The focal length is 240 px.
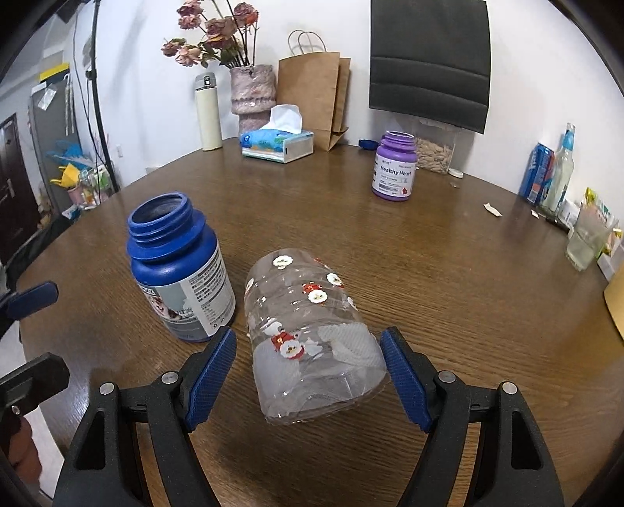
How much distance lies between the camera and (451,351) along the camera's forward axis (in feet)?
0.51

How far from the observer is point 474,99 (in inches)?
11.43

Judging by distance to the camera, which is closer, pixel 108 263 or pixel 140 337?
pixel 140 337

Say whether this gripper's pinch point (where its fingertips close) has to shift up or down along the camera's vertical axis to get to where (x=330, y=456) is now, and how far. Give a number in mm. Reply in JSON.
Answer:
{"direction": "down", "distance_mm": 75}

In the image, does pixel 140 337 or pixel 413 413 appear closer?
pixel 413 413

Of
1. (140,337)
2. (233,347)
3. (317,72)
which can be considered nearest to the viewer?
(233,347)

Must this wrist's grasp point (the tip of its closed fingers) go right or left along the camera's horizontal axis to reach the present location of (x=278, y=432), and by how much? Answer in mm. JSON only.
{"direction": "left", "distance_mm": 19}

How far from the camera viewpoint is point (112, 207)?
360 millimetres

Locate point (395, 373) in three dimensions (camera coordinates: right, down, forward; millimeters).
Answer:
(37, 46, 91)

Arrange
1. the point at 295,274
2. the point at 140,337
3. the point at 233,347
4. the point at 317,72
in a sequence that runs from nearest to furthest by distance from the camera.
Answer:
the point at 233,347 < the point at 295,274 < the point at 140,337 < the point at 317,72

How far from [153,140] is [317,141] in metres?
0.98

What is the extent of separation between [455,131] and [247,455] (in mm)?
594

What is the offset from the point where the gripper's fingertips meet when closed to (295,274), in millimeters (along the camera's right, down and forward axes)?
(-8, -31, 1)

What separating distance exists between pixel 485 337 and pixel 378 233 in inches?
6.50

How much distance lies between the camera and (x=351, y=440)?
4.50 inches

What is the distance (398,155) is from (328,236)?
0.16 m

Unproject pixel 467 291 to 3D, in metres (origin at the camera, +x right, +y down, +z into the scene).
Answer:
(0.159, 0.026, 0.202)

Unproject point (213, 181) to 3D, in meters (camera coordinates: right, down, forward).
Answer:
(-0.176, -0.157, 0.405)

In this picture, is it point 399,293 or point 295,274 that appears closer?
point 295,274

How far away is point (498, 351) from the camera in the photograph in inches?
5.84

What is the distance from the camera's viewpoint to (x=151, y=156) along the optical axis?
1.01 meters

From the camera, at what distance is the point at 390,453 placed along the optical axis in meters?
0.10

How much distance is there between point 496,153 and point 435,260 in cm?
48.0

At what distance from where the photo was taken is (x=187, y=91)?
2.221 ft

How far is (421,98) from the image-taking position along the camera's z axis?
35.1cm

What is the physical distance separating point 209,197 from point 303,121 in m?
0.34

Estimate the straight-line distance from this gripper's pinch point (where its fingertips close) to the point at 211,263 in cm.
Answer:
7.1
